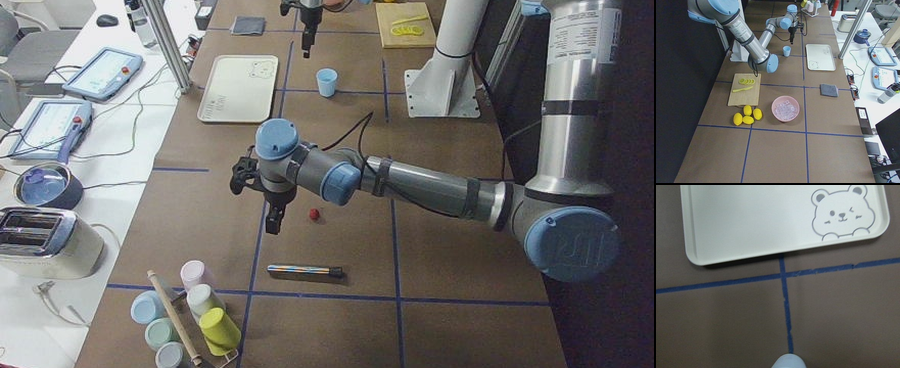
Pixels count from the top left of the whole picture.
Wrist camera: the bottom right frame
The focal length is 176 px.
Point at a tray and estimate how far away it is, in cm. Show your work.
Pixel: (751, 223)
Endpoints: (683, 225), (888, 225)
Apparent span = 888 − 683 = 205 px
Actual span ≈ 39.0 cm
Depth = focal length × actual span / apparent span = 176 × 39.0 / 205 = 33.5 cm
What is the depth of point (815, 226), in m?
0.331
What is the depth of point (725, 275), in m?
0.345
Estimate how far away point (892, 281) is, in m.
0.310
